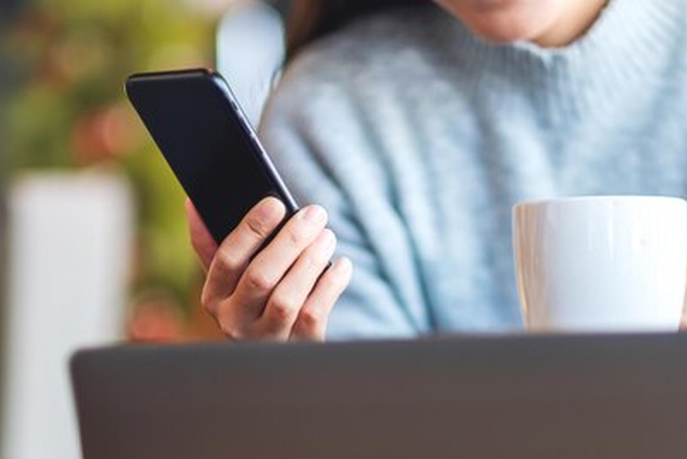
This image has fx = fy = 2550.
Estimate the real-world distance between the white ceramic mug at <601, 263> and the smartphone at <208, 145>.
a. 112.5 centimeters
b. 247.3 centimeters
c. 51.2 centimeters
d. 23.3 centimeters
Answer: d.
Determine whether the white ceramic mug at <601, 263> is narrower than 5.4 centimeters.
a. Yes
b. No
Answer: b.
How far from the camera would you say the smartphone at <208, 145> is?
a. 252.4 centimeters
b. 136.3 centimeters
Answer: b.
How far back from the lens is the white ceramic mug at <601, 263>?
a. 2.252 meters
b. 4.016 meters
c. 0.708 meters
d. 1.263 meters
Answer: d.
